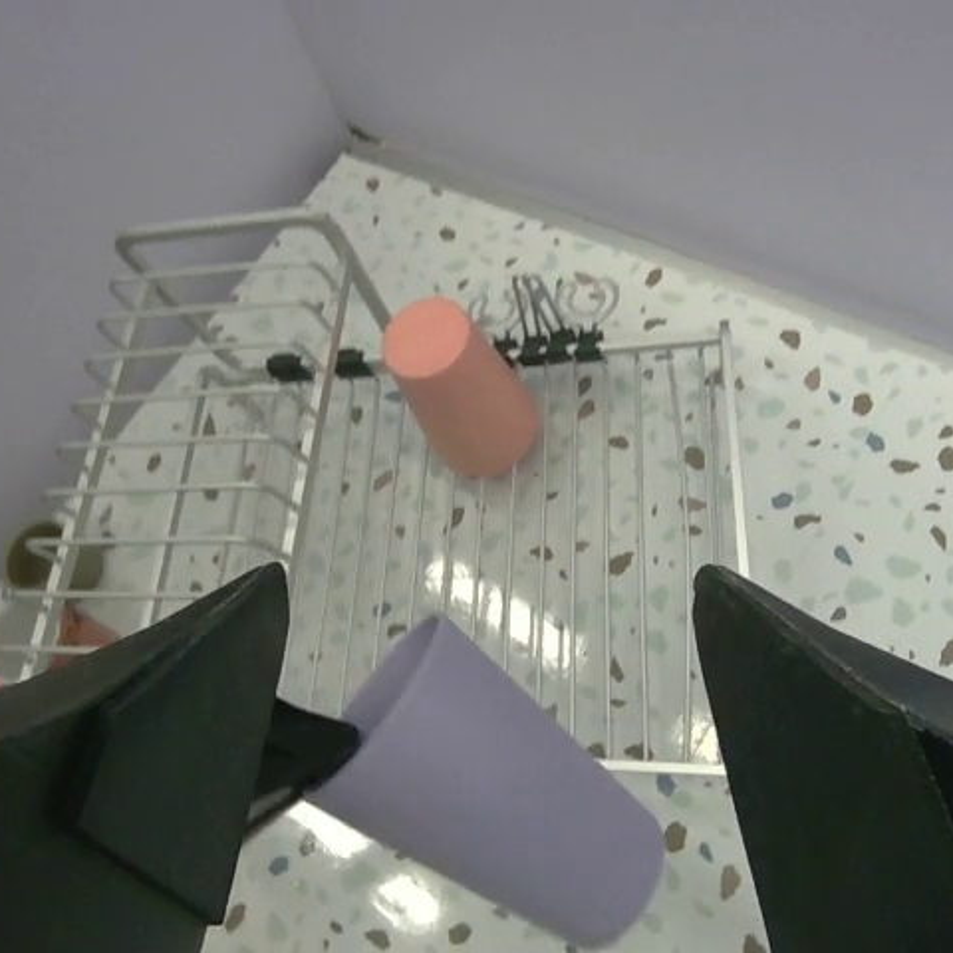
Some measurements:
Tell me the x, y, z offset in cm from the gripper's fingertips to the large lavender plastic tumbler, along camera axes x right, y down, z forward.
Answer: -0.9, 8.4, 12.4
